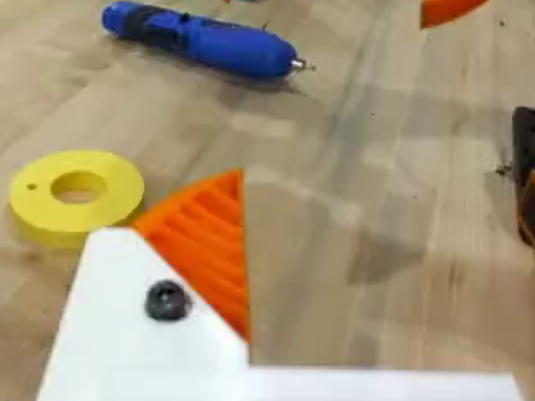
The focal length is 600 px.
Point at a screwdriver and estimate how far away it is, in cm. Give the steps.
Location: (243, 51)
Edges: (102, 20), (306, 64)
Apparent size = sqrt((306 - 102)**2 + (64 - 20)**2) = 209 px
Actual size ~ 21.6 cm
Distance from the camera = focal length * actual size / apparent size = 600 * 21.6 / 209 = 62.0 cm
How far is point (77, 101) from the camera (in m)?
0.53
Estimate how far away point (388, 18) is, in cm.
75.6
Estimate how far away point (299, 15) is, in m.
0.74
